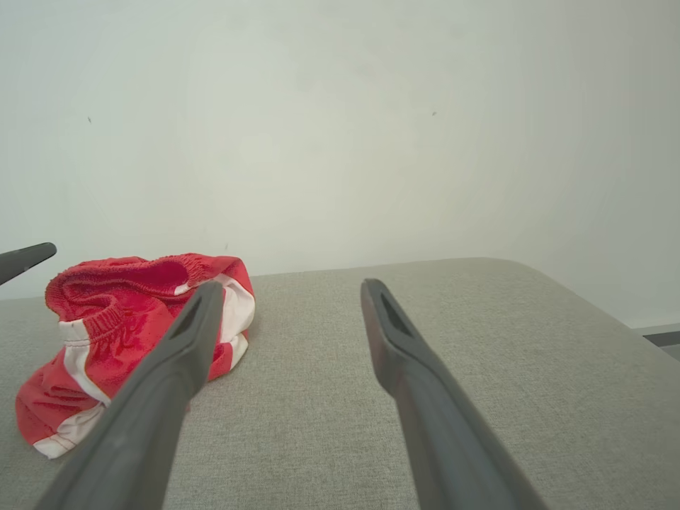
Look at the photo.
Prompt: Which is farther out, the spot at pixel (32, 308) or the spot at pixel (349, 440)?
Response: spot at pixel (32, 308)

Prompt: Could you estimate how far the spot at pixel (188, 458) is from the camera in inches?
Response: 8.7

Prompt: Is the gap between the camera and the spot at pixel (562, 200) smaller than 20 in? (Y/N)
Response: N

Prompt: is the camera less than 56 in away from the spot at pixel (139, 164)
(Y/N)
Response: Y

